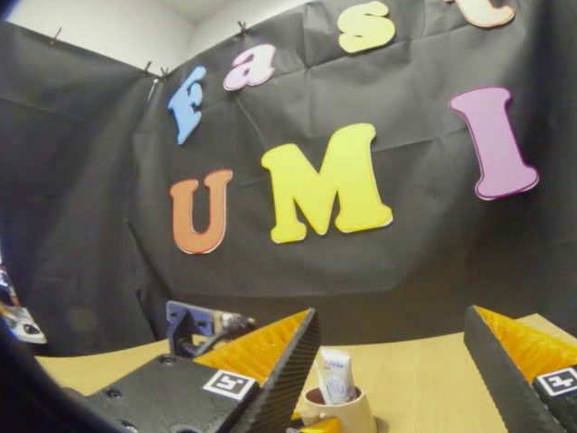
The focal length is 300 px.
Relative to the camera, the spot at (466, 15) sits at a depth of 572mm.
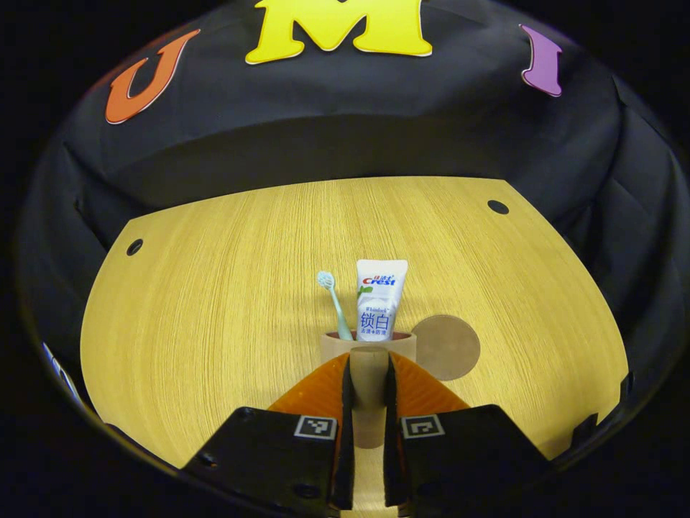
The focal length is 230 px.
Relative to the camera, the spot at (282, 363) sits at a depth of 266mm.
